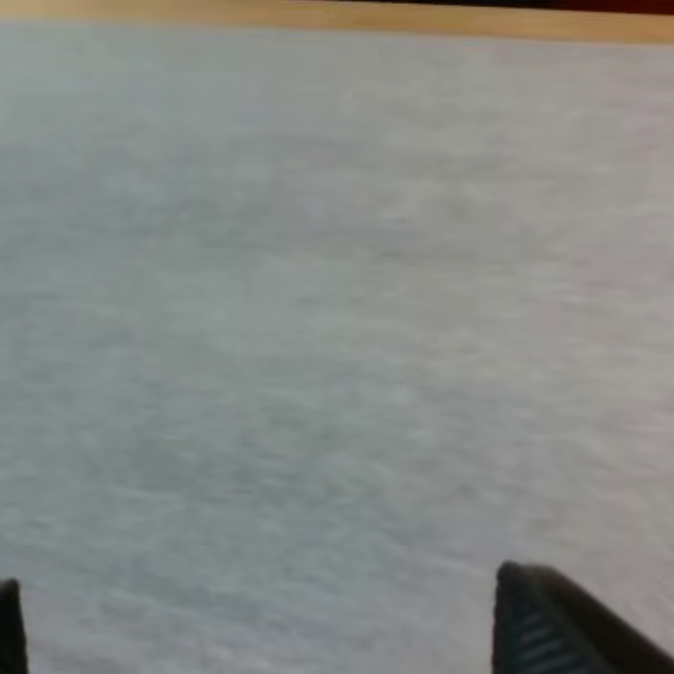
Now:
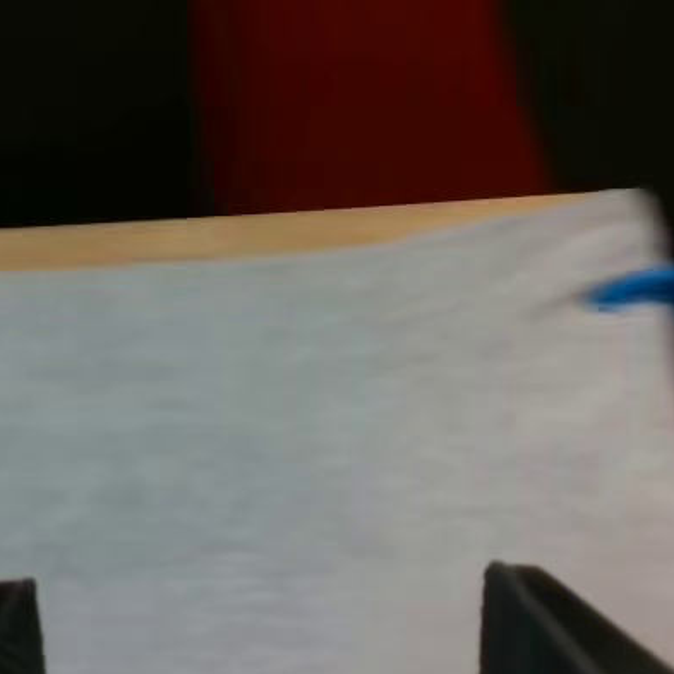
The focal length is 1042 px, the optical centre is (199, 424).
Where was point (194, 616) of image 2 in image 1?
[483, 295]
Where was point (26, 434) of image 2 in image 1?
[356, 147]
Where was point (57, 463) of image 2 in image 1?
[379, 171]
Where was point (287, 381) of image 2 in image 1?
[610, 131]
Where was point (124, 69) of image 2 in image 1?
out of view
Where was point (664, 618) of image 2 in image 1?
out of view
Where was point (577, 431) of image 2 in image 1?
out of view
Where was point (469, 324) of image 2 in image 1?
out of view
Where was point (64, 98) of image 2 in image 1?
out of view
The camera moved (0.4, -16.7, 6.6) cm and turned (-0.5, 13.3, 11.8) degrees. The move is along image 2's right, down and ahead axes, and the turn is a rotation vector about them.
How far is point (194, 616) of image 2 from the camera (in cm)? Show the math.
Same point in image 1: (483, 295)
Lens distortion: small
With the camera's turn undone = (483, 295) rotated by (0.5, -13.3, -11.8) degrees = (204, 261)
Disparity in y = 261 - 616 = -355 px
Pixels from centre = 261 - 424 = -163 px
Depth = (focal length * move down - pixels from centre * move ahead) / disparity = (1042 * (-16.7) - (-163) * 6.6) / (-355) = (-17401.4 - (-1075.8)) / (-355) = -16325.6 / (-355) = 46.0 cm
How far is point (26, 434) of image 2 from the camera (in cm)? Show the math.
Same point in image 1: (356, 147)
Lens distortion: small
With the camera's turn undone = (356, 147) rotated by (0.5, -13.3, -11.8) degrees = (54, 136)
Disparity in y = 136 - 434 = -298 px
Pixels from centre = 136 - 424 = -288 px
Depth = (focal length * move down - pixels from centre * move ahead) / disparity = (1042 * (-16.7) - (-288) * 6.6) / (-298) = (-17401.4 - (-1900.8)) / (-298) = -15500.6 / (-298) = 52.0 cm
